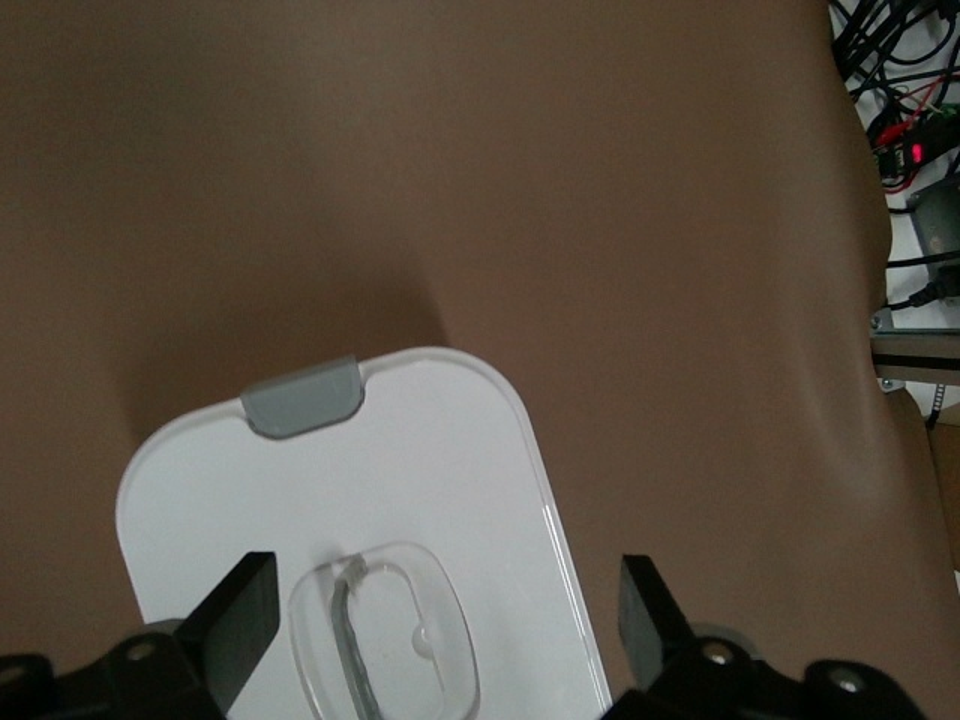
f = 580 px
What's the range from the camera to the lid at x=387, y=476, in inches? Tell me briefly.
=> Looking through the camera, the lid at x=387, y=476 is about 12.9 in away.
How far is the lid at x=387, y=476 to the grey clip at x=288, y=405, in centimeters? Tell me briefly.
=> Straight-line distance, the lid at x=387, y=476 to the grey clip at x=288, y=405: 6.7 cm.
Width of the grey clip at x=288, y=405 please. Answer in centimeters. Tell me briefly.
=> The grey clip at x=288, y=405 measures 3.2 cm across.
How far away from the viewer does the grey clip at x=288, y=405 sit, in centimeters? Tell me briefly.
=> Seen from the camera, the grey clip at x=288, y=405 lies at a depth of 31.2 cm.
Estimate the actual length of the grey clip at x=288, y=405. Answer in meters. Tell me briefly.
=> Along its longest axis, the grey clip at x=288, y=405 measures 0.062 m.
